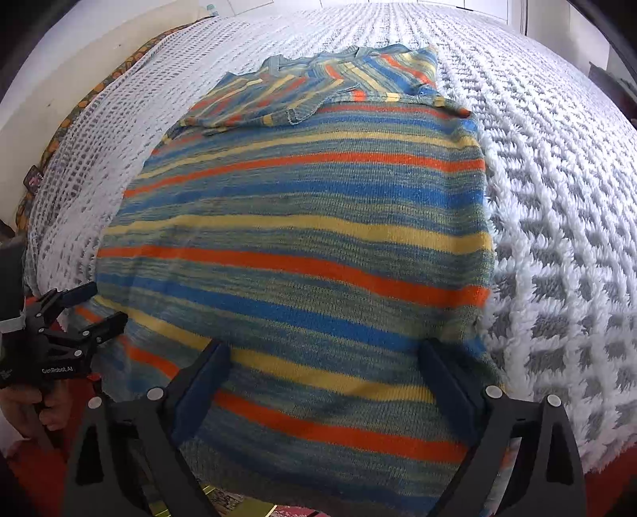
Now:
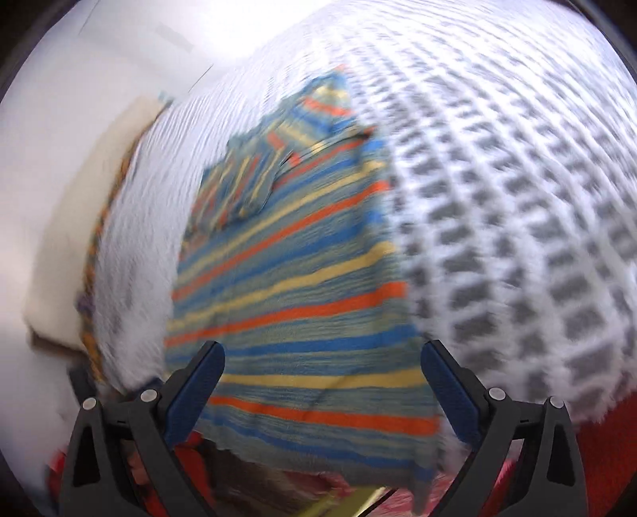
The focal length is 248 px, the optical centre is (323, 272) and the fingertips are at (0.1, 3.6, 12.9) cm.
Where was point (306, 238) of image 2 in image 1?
[364, 175]
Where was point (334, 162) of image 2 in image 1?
[414, 118]
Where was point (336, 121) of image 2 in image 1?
[420, 86]
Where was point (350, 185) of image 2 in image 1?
[438, 147]
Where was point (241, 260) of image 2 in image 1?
[245, 170]
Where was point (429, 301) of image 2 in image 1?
[513, 319]
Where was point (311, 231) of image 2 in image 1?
[374, 170]
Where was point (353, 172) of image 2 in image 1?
[443, 138]
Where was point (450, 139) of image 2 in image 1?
[543, 166]
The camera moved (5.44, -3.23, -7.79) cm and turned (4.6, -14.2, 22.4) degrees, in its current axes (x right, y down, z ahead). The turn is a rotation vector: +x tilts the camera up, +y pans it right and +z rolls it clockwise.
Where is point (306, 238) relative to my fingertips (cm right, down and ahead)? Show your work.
Same point in image 1: (364, 175)
Lens distortion: small
Corrected for the turn = (364, 175) rotated by (-4.6, 14.2, -22.4) degrees = (389, 172)
Parallax in x = 389 - 306 = 83 px
Pixels from centre = 389 - 323 = 66 px
Depth = (focal length × move right - pixels from centre × move ahead) / parallax = (248 × 5.44 - 66 × (-7.79)) / 83 = (1349.12 - (-514.14)) / 83 = 1863.26 / 83 = 22.4 cm
Right of the camera = (x - centre x) × depth / focal length = (306 - 323) × 22.4 / 248 = -1.5 cm
Down from the camera = (y - centre y) × depth / focal length = (238 - 272) × 22.4 / 248 = -3.1 cm
From the fingertips = (right, down, depth) - fingertips = (-1.5, -3.1, 22.4) - (0.1, 3.6, 12.9) = (-1.6, -6.7, 9.5) cm
Between the fingers? no
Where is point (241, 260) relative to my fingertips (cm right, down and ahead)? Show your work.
Same point in image 1: (245, 170)
Lens distortion: too large to triangulate
Depth ≈ 27.8 cm
Right of the camera ≈ -9.5 cm
Down from the camera ≈ -1.3 cm
From the fingertips = (right, down, depth) - fingertips = (-9.5, -1.3, 27.8) - (0.1, 3.6, 12.9) = (-9.6, -4.9, 14.9) cm
Between the fingers? no
